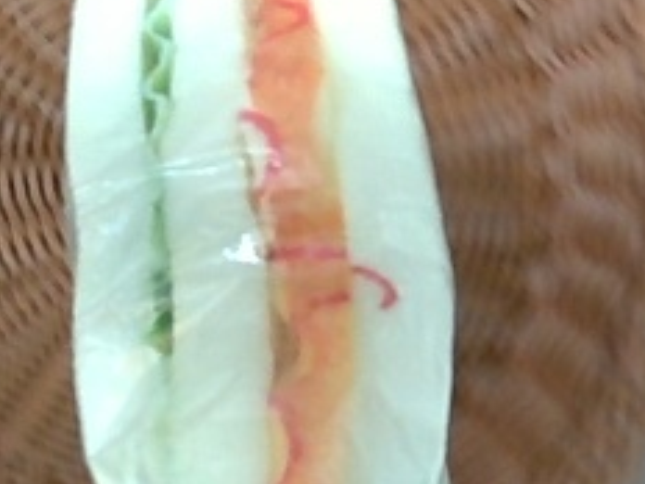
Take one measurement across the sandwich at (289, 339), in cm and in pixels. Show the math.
True span ~ 4.8 cm
Edges: (72, 348), (450, 333)
Span in pixels = sqrt((450 - 72)**2 + (348 - 333)**2) = 378 px
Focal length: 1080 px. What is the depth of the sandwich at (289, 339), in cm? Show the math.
Distance from the camera = focal length * true span / span in pixels = 1080 * 4.8 / 378 = 13.7 cm
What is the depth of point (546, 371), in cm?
30.3
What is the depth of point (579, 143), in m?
0.298
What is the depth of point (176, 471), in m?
0.128
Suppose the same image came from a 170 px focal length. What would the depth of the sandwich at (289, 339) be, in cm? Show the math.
Distance from the camera = focal length * true span / span in pixels = 170 * 4.8 / 378 = 2.2 cm
